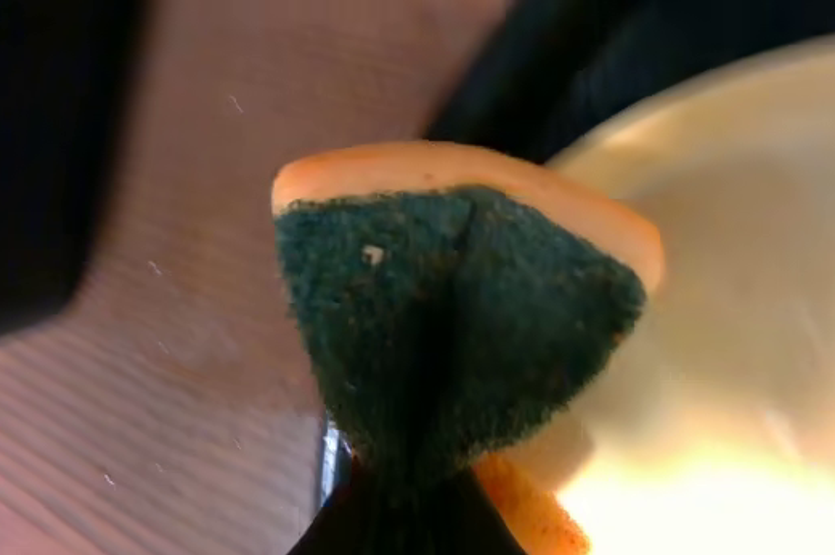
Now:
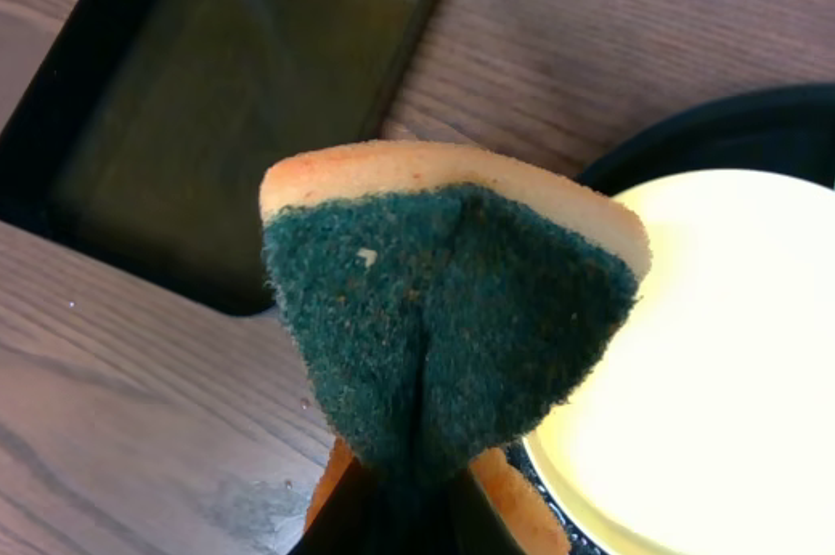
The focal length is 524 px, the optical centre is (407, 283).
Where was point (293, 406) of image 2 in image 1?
[86, 479]
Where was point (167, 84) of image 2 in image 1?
out of view
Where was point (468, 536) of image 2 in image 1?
on the gripper
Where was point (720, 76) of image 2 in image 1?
out of view
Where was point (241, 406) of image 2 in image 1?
[18, 476]
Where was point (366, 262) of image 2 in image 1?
moved
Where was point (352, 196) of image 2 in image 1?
moved
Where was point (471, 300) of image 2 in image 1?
moved
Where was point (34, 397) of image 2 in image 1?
out of view
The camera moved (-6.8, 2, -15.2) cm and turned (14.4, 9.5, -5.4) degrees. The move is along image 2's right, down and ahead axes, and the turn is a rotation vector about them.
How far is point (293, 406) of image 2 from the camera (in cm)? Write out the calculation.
Match in image 1: (86, 479)
Lens distortion: small
Without the rotation = (86, 479) rotated by (-14.4, -9.5, 5.4) degrees = (-142, 646)
Shift in x = -142 − 293 = -435 px
Pixels from centre = -142 − 407 = -549 px
Depth = (focal length × move right − pixels from centre × move ahead) ÷ shift = (524 × (-6.8) − (-549) × (-15.2)) ÷ (-435) = (-3563.2 − 8344.8) ÷ (-435) = -11908 ÷ (-435) = 27.4 cm
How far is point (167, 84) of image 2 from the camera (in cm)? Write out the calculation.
Match in image 1: out of view, so can't triangulate
Estimated depth ≈ 31.9 cm
